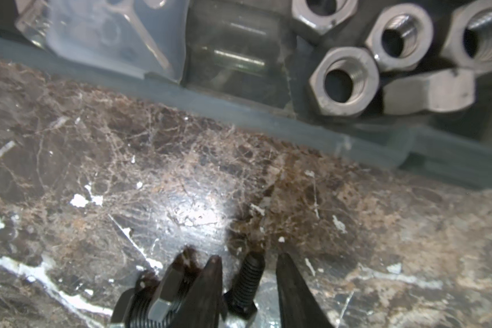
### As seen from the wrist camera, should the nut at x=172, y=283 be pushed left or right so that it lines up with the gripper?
right

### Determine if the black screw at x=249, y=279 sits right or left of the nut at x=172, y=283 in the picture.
right

